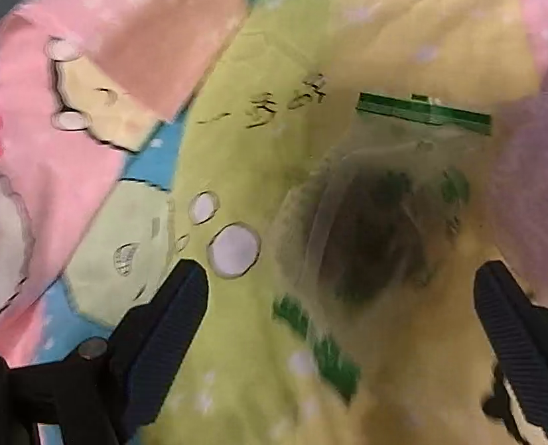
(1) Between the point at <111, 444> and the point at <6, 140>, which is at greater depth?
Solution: point at <6, 140>
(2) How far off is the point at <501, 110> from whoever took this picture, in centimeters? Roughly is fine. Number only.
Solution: 17
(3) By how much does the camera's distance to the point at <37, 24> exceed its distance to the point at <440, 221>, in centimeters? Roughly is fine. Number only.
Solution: 5
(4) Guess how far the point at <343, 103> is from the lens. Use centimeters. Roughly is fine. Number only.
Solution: 22
